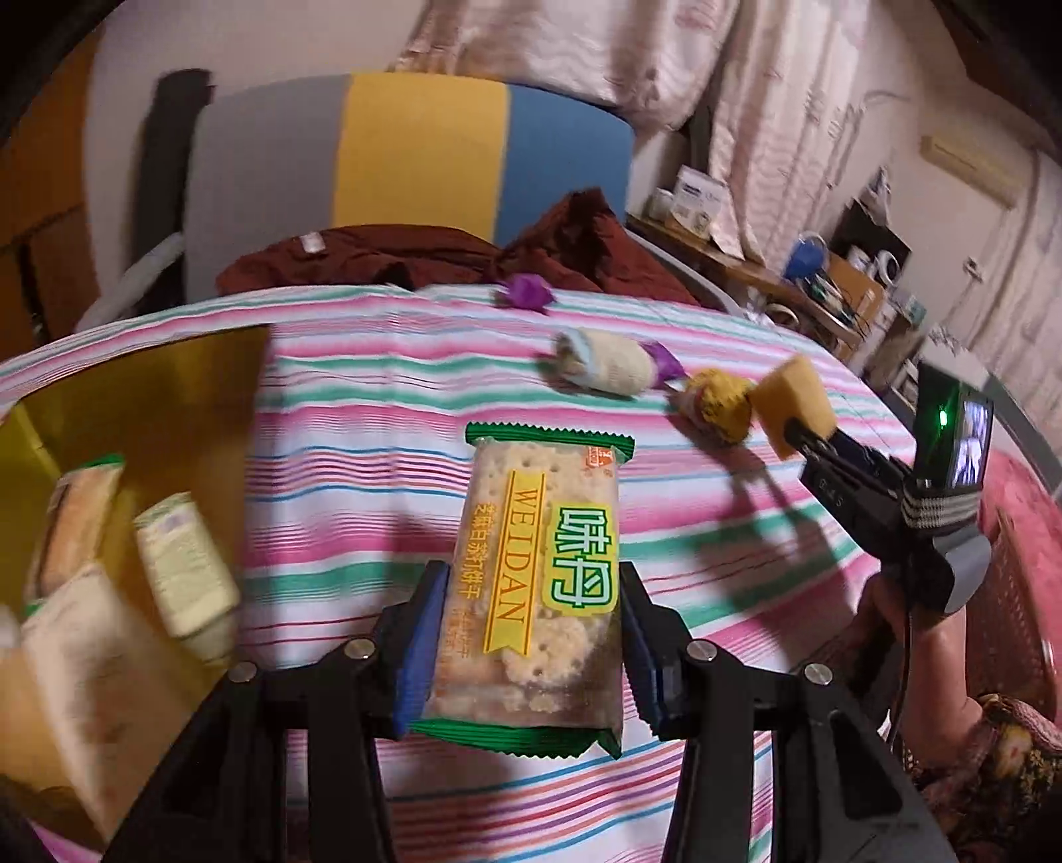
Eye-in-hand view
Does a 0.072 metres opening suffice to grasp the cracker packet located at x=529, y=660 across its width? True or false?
true
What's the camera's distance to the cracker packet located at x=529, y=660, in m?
0.089
